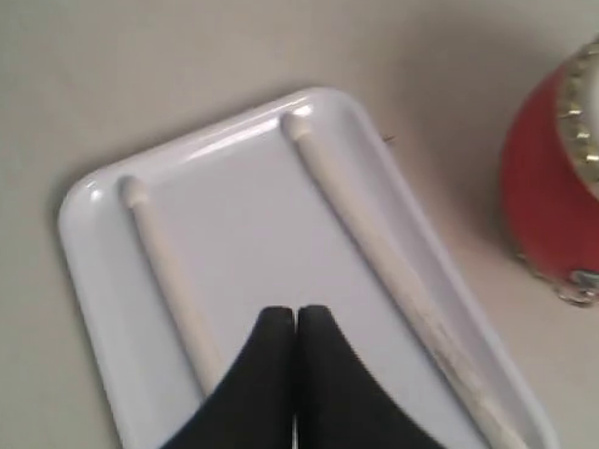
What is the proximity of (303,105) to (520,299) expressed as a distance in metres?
0.174

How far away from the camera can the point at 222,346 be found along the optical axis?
1.101 ft

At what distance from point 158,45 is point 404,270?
0.225m

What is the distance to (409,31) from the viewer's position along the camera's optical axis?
0.409m

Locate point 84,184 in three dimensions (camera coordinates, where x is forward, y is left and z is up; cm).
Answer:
(36.0, 13.0, 2.4)

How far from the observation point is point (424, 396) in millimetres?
326

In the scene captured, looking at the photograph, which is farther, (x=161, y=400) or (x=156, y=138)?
(x=156, y=138)

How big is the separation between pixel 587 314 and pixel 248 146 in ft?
0.717

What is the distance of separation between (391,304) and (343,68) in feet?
0.529

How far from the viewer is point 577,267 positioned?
29.5cm

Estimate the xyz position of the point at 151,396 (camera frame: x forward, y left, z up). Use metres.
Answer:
(0.326, 0.079, -0.091)

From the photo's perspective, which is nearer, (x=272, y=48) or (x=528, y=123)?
(x=528, y=123)

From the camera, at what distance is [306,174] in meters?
0.372

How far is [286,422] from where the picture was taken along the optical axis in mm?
84

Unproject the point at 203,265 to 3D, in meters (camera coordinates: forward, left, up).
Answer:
(0.352, 0.056, -0.024)

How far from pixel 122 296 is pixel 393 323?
0.154 metres

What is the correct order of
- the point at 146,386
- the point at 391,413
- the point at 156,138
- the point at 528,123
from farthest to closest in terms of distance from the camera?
1. the point at 156,138
2. the point at 146,386
3. the point at 528,123
4. the point at 391,413

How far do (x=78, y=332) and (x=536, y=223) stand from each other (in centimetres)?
25.1

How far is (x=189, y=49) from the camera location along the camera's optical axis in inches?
15.95

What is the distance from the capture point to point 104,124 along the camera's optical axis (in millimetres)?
386

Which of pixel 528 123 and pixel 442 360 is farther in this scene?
pixel 442 360

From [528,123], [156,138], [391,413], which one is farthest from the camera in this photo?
[156,138]

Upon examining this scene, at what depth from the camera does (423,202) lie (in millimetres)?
366
